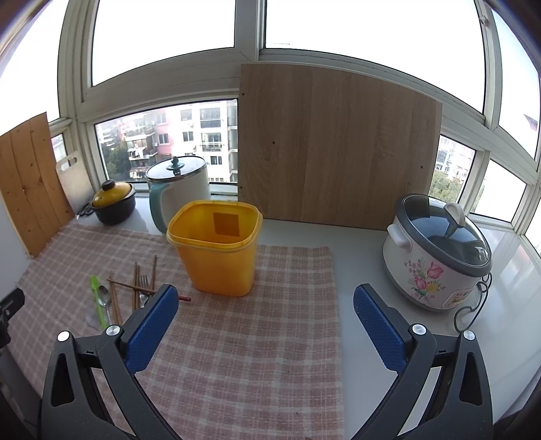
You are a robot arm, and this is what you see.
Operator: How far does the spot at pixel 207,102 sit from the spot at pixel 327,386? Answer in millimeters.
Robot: 726
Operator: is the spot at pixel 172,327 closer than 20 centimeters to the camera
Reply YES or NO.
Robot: NO
